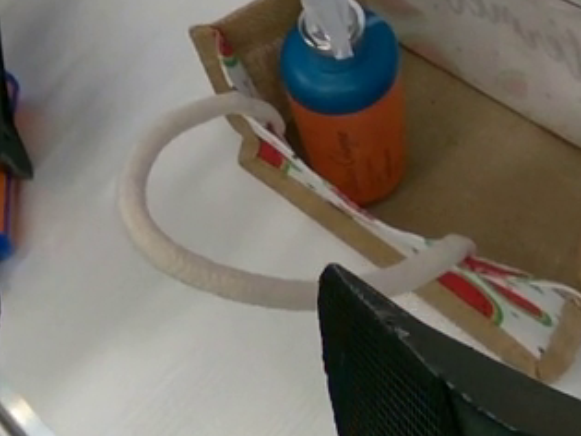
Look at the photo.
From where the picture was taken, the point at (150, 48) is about 52.5 centimetres away.
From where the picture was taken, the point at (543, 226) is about 43.8 centimetres away.
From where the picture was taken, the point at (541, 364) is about 39.2 centimetres away.
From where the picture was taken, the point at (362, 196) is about 43.5 centimetres away.
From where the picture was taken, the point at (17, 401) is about 45.0 centimetres away.
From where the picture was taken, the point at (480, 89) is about 47.0 centimetres away.
